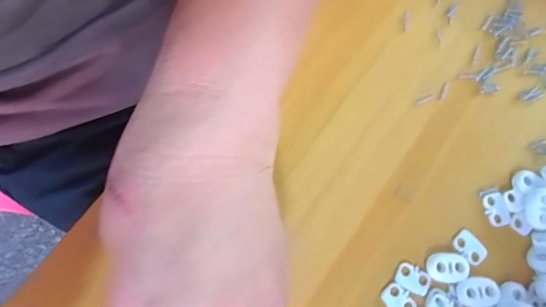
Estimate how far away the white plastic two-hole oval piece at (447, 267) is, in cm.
19.9
